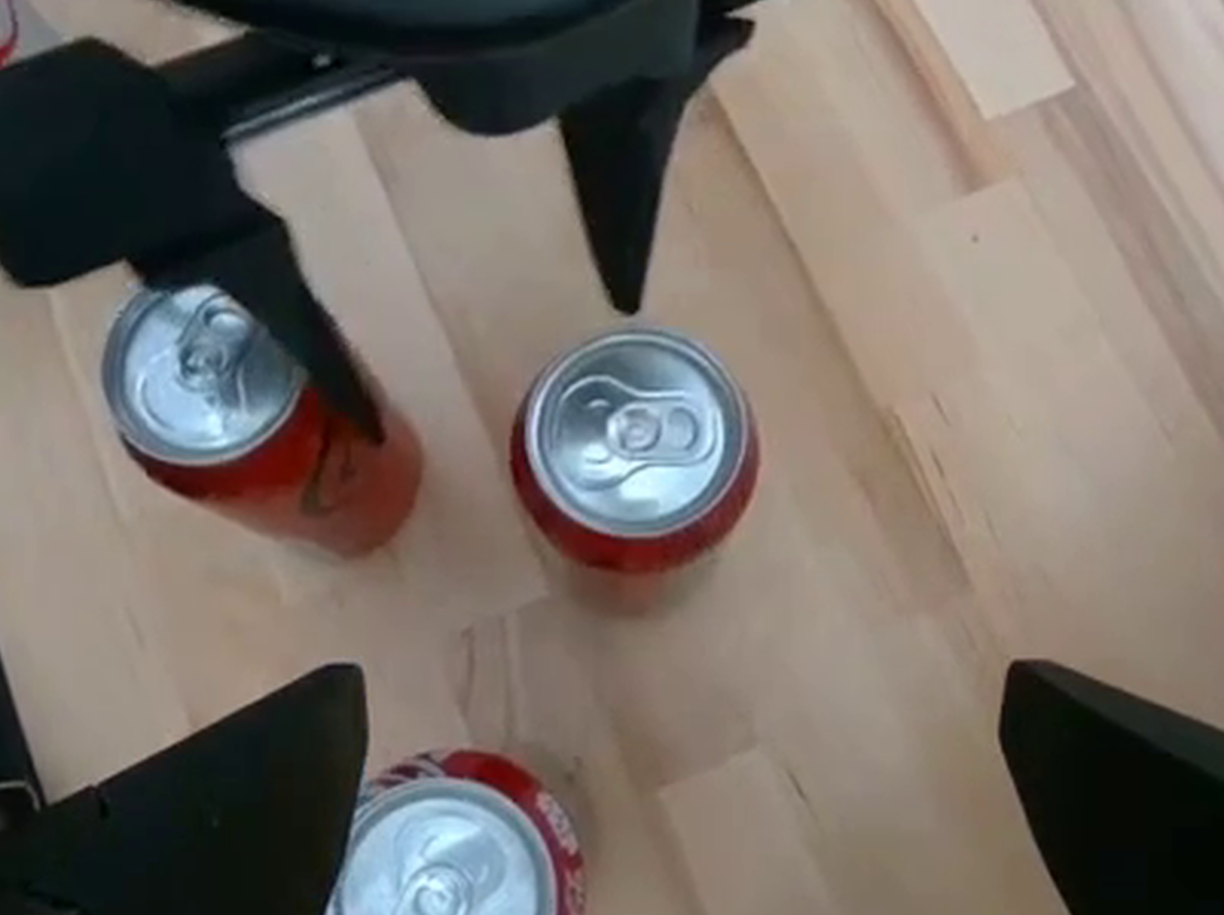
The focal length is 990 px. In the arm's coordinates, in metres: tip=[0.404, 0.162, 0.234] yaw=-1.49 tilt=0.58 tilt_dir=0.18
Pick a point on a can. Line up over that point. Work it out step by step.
Can: pixel (441, 886)
Going straight down, the gripper lands at: (674, 731)
Offset right in the picture ≈ -0.054 m
Offset up in the picture ≈ -0.036 m
Picture right, in the arm's axes = (cos(yaw), sin(yaw)) = (cos(-1.49), sin(-1.49)) = (0.081, -0.997)
Picture up, in the arm's axes = (-sin(yaw), cos(yaw)) = (0.997, 0.081)
Move = offset right × picture right + offset up × picture up = -0.054 × (0.081, -0.997) + (-0.036) × (0.997, 0.081) = (-0.040, 0.051) m
New position = tip + move = (0.404, 0.162) + (-0.040, 0.051) = (0.364, 0.213) m
Distance to move = √((-0.040)² + 0.051²) = 0.065 m
Lined up before the move (within 0.02 m)? 0.065 ≥ 0.02, so no
